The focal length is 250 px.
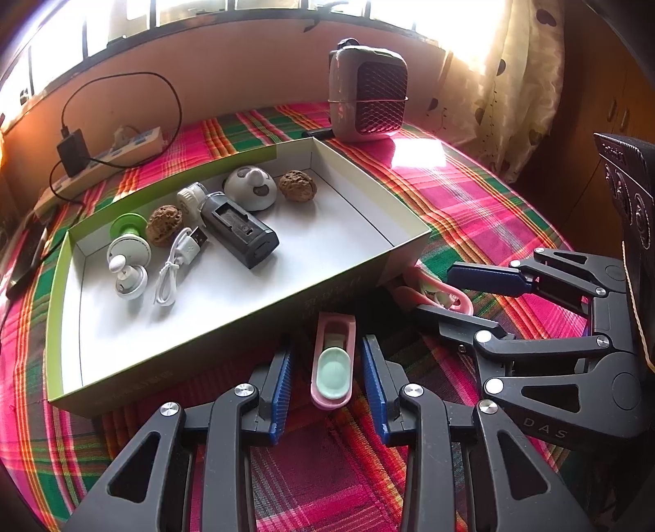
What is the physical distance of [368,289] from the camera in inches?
5.83

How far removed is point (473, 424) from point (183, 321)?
15.0 centimetres

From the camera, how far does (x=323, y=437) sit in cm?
10.2

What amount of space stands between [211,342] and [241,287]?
54 mm

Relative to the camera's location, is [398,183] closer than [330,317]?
No

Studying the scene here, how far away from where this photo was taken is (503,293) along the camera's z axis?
131 mm

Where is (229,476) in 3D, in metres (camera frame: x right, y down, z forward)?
(-0.024, 0.049, 0.044)

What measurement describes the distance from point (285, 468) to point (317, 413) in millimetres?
32

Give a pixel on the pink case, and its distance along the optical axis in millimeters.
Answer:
(332,364), 103 millimeters

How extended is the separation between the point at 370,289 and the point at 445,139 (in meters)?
0.669

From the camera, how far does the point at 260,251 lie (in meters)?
0.152

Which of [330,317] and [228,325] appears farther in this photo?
[330,317]

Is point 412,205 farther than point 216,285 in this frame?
Yes

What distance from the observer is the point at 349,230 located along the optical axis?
18.4 centimetres

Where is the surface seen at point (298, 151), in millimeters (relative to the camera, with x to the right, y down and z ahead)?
(-27, -118, 212)

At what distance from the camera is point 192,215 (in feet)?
0.544

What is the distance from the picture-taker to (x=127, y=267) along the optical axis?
122mm

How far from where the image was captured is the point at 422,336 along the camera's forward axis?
13.8 cm
